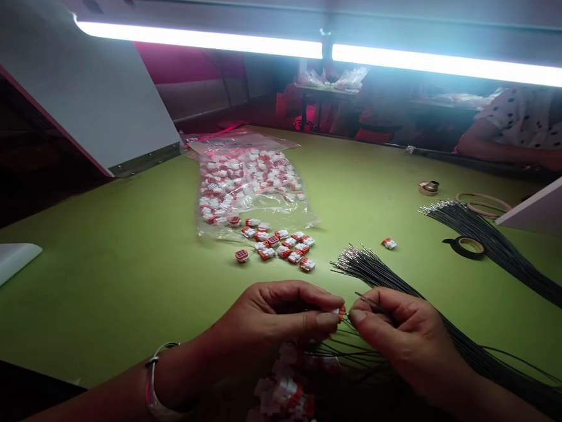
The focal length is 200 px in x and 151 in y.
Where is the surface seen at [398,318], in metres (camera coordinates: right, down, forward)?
(0.108, 0.131, 0.164)

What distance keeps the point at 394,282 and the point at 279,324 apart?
0.20 m

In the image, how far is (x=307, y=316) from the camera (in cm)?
17.4

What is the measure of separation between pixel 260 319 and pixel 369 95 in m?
2.01

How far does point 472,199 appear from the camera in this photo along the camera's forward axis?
417 mm

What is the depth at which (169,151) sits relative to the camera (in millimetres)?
637

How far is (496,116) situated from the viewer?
55.4cm

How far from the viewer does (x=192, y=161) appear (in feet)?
1.96

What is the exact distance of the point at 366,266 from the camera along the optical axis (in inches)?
11.53

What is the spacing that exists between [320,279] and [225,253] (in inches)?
6.25

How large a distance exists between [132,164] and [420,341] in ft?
2.27

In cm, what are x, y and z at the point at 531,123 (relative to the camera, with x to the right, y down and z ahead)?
(86.2, -40.4, 53.4)

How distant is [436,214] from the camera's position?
0.39m

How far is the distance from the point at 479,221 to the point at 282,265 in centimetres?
43.7

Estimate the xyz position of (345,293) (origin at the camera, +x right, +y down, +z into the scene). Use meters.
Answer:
(0.092, 0.156, 0.268)

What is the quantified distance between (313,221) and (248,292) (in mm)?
206

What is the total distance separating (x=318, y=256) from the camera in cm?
32.7

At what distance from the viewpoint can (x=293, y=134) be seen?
0.85 meters
